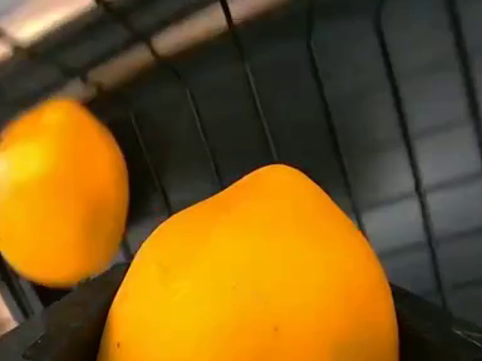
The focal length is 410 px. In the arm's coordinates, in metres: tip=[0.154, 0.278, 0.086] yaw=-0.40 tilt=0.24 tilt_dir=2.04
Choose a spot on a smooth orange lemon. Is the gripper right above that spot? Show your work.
Smooth orange lemon: at (58, 188)
Where the gripper would land: (232, 280)
Gap right in the picture ≈ -0.071 m
Gap up in the picture ≈ 0.018 m
Picture right, in the arm's axes = (cos(yaw), sin(yaw)) = (cos(-0.40), sin(-0.40)) = (0.921, -0.389)
Picture up, in the arm's axes = (-sin(yaw), cos(yaw)) = (0.389, 0.921)
Move = gap right * picture right + gap up * picture up = -0.071 * (0.921, -0.389) + 0.018 * (0.389, 0.921) = (-0.058, 0.044) m
Target = tip + move = (0.154, 0.278) + (-0.058, 0.044) = (0.096, 0.322) m
Distance to move = sqrt((-0.058)^2 + 0.044^2) = 0.073 m
Lined up (within 0.02 m)? 0.073 >= 0.02, so no
